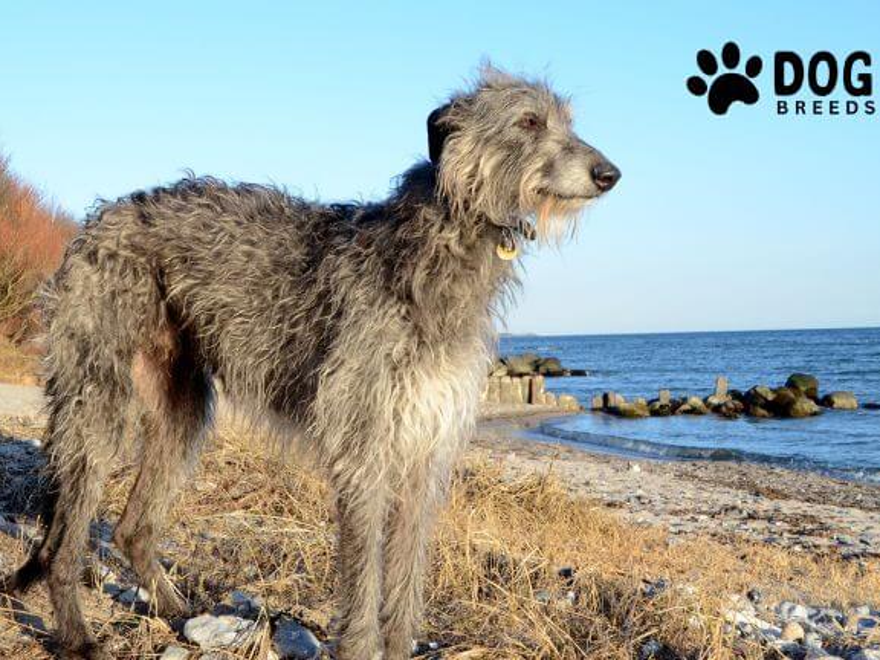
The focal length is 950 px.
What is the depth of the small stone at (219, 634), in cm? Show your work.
Opposite edges: (182, 630), (253, 632)
True span ≈ 32.3 cm
Span in the image = √((253 - 182)² + (632 - 630)²) = 71 px
Distance from the camera = focal length × true span / span in the image = 950 × 32.3 / 71 = 432.2 cm
